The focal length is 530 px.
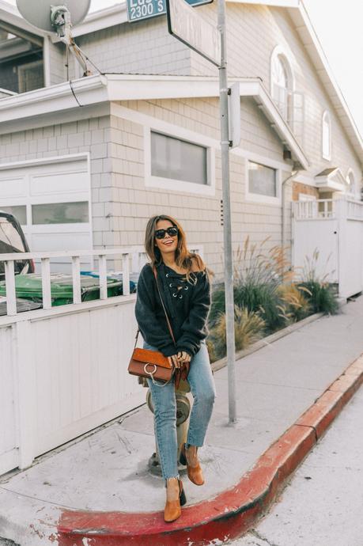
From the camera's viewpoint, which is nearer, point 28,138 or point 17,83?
point 28,138

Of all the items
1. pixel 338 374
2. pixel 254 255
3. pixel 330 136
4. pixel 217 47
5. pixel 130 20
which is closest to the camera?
pixel 217 47

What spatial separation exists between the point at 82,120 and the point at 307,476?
5749 millimetres

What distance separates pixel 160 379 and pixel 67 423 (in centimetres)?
129

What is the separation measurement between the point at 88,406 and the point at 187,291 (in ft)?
5.11

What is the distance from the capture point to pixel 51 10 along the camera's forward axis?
778 cm

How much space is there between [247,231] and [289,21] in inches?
264

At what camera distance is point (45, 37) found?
11227 millimetres

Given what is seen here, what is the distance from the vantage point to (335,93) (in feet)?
56.0

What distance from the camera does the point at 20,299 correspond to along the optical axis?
4.05m

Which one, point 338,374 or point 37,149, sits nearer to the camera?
point 338,374

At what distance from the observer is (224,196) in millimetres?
4266

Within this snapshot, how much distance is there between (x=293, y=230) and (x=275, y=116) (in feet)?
8.71

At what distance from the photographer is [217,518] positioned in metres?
3.02

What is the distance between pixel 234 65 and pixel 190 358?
936 centimetres

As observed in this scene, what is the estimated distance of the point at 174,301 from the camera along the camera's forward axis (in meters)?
3.24

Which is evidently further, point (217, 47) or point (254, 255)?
point (254, 255)

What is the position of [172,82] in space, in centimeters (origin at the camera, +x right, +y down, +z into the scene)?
(-13, -292, 812)

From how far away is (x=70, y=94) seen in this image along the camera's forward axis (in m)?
7.12

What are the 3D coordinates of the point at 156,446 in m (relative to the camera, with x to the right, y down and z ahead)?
(-0.17, 1.18, 3.60)

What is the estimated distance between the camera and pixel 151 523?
2965 mm

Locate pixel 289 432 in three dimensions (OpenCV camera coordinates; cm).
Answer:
(88, 129, 427)

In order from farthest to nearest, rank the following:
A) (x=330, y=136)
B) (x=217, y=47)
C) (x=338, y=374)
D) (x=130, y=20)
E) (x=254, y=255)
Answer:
(x=330, y=136) → (x=254, y=255) → (x=130, y=20) → (x=338, y=374) → (x=217, y=47)
